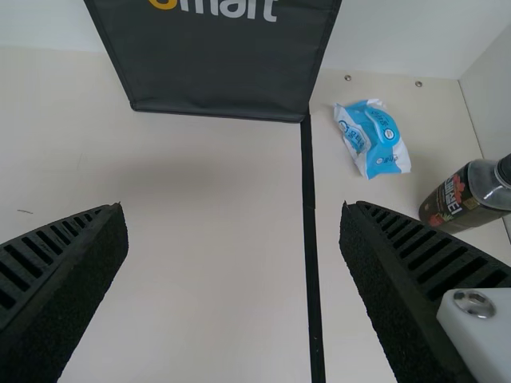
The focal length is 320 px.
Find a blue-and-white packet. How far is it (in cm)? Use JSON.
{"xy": [373, 140], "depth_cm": 46.5}
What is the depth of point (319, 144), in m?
0.523
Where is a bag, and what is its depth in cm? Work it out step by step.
Pixel: (242, 59)
Edges: (112, 61), (321, 61)
Apparent size = 321 - 112 = 209 px
Actual size ~ 29.3 cm
Depth = focal length * actual size / apparent size = 320 * 29.3 / 209 = 44.9 cm
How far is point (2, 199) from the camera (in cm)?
44.6
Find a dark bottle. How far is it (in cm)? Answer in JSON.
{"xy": [473, 197], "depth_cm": 36.9}
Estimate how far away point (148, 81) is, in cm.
47.3
